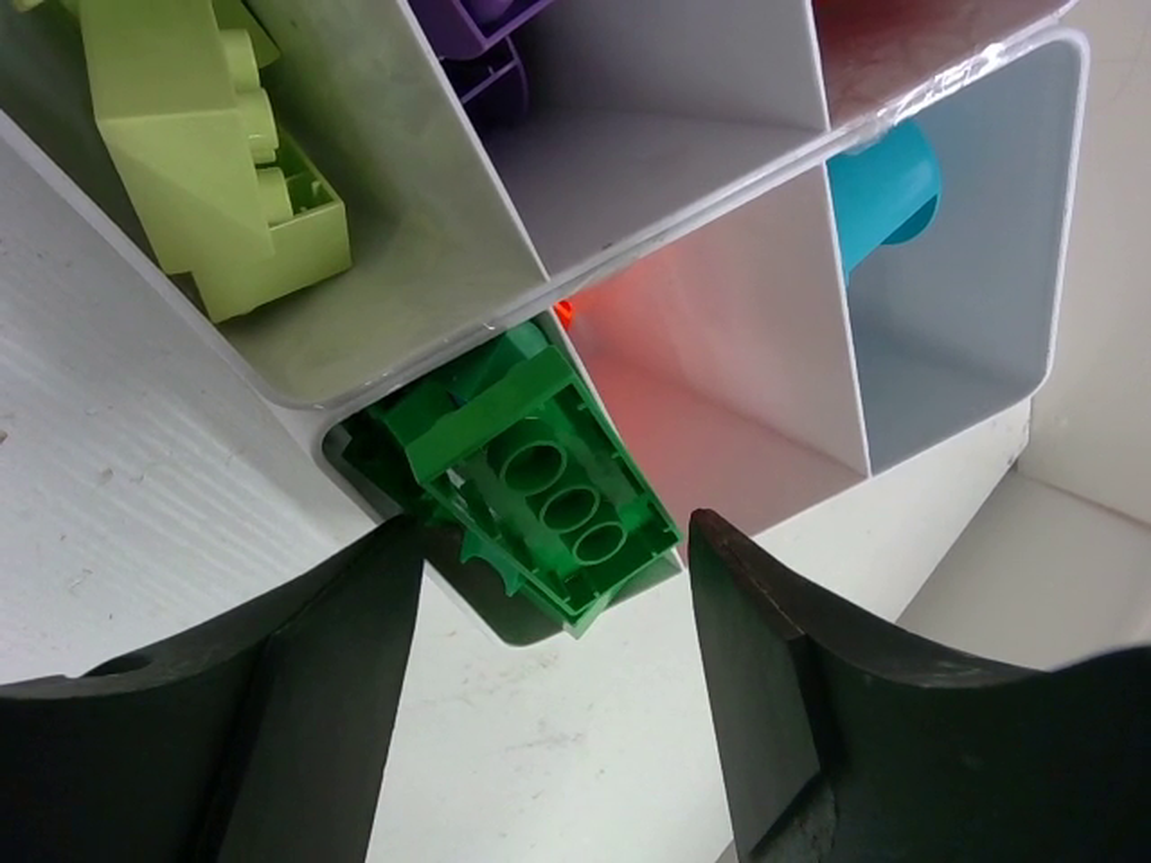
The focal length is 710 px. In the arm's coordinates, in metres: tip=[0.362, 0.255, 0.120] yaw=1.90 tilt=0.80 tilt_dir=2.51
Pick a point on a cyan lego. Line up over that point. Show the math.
Cyan lego: pixel (887, 189)
Where the gripper would land: (554, 528)
Gap right in the picture ≈ 0.068 m
Gap up in the picture ≈ 0.063 m
Picture right, in the arm's axes = (cos(yaw), sin(yaw)) = (cos(1.90), sin(1.90)) = (-0.323, 0.946)
Picture up, in the arm's axes = (-sin(yaw), cos(yaw)) = (-0.946, -0.323)
Move = gap right × picture right + gap up × picture up = 0.068 × (-0.323, 0.946) + 0.063 × (-0.946, -0.323) = (-0.082, 0.044) m
New position = tip + move = (0.362, 0.255) + (-0.082, 0.044) = (0.280, 0.299) m
Distance to move = √((-0.082)² + 0.044²) = 0.093 m
Already lined up (within 0.02 m)? 0.093 ≥ 0.02, so no
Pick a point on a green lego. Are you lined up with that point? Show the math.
Green lego: pixel (538, 475)
Where the gripper would land: (554, 528)
Gap right in the picture ≈ -0.007 m
Gap up in the picture ≈ 0.018 m
Picture right, in the arm's axes = (cos(yaw), sin(yaw)) = (cos(1.90), sin(1.90)) = (-0.323, 0.946)
Picture up, in the arm's axes = (-sin(yaw), cos(yaw)) = (-0.946, -0.323)
Move = gap right × picture right + gap up × picture up = -0.007 × (-0.323, 0.946) + 0.018 × (-0.946, -0.323) = (-0.015, -0.012) m
New position = tip + move = (0.362, 0.255) + (-0.015, -0.012) = (0.347, 0.243) m
Distance to move = √((-0.015)² + (-0.012)²) = 0.019 m
Lined up (within 0.02 m)? 0.019 < 0.02, so yes
